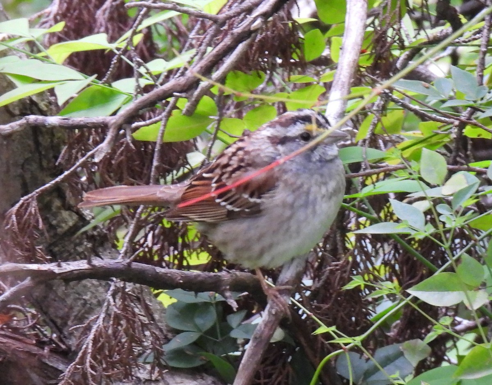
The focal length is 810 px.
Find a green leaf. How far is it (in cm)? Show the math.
Position in the image: (390, 187)
Endpoints: (346, 196), (440, 187)
Size in the image = √((440 − 346)² + (196 − 187)²) = 94 px
True size ≈ 4.9 cm
Distance from the camera = focal length × true size ÷ size in the image = 810 × 4.9 ÷ 94 = 42.2 cm
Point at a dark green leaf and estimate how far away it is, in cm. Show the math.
Position in the image: (95, 103)
Endpoints: (60, 111), (129, 96)
Size in the image = √((129 − 60)² + (111 − 96)²) = 71 px
True size ≈ 4.2 cm
Distance from the camera = focal length × true size ÷ size in the image = 810 × 4.2 ÷ 71 = 47.9 cm
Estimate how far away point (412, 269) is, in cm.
49.6
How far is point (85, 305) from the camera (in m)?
0.500
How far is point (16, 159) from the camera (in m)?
0.498
